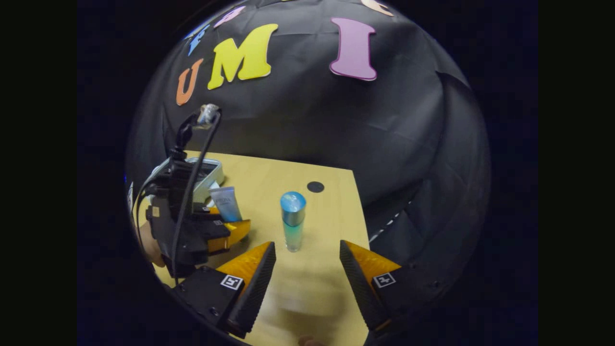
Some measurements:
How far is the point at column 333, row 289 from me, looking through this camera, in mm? 237 mm.
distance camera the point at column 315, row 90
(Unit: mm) 472 mm.
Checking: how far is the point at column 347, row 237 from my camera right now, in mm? 352 mm.
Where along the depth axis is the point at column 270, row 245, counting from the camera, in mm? 142 mm.
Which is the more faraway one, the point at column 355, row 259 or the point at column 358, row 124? The point at column 358, row 124.
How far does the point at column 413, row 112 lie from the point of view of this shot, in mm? 460 mm.
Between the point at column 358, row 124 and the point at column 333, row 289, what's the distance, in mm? 600 mm.
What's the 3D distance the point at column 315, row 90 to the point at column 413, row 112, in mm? 408 mm.
